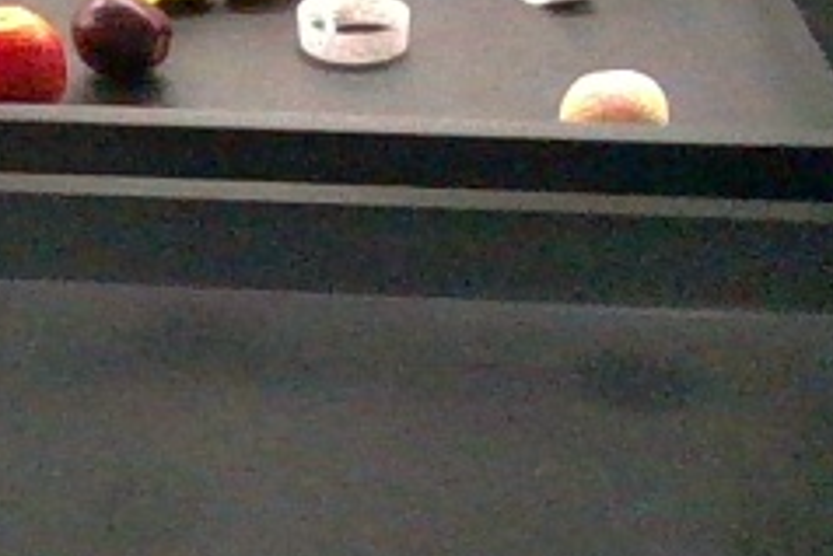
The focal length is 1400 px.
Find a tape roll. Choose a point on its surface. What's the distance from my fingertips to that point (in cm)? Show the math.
Where the fingertips would meet: pixel (373, 518), depth ~ 10.0 cm
Tape roll: pixel (351, 29), depth ~ 122.1 cm
Ahead = object depth - fingertip depth = 122.1 - 10.0 = 112.1 cm
Right of the fingertips ~ 6.9 cm
Down from the fingertips ~ -17.6 cm
Total distance = sqrt(ahead**2 + right**2 + down**2) = sqrt(112.1**2 + 6.9**2 + (-17.6)**2) = 113.7 cm
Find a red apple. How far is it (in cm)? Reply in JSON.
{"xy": [8, 57], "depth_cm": 110.3}
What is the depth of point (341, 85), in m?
1.165
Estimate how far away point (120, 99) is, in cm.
115.1
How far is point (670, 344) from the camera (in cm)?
85.4
